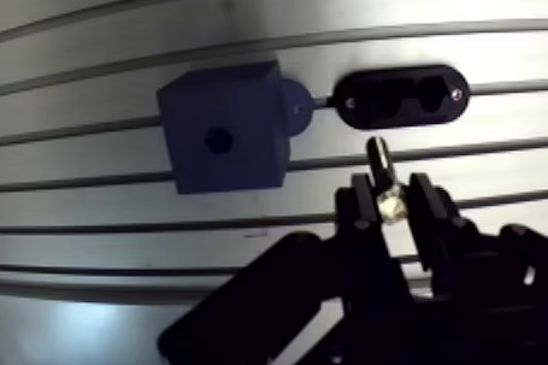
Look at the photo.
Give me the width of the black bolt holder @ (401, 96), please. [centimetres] 4.5 centimetres.
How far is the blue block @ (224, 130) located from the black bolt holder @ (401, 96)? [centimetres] 13.0 centimetres.
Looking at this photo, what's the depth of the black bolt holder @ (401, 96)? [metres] 0.333 metres.
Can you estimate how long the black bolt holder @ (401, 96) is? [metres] 0.107 metres.
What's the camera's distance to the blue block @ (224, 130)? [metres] 0.299 metres.
